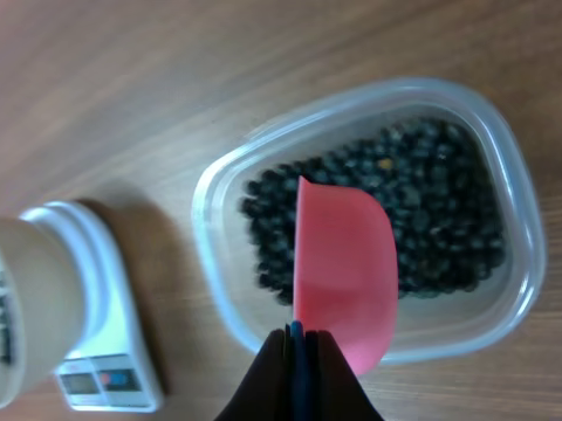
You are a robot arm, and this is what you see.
Which side of the fingers is the bowl at pixel 444,331 on, and how far over (inches)? 2.4 in right
What distance along the pointing axis separates the jaws from the scale at pixel 107,378 (inches)? approximately 7.8 in
Which direction and how far sideways to align the fingertips with the pink scoop at pixel 345,250 (inches)? 0.6 in right
Determine if the end effector, advanced 3 in along its pointing direction, would still be short of the pink scoop at pixel 345,250. no
How much more forward travel do the fingers need to be level with the bowl at pixel 444,331 (inches)? approximately 2.2 in
Quick one: lateral offset from the jaws to the scale at pixel 107,378 (inches)? 7.7 in left
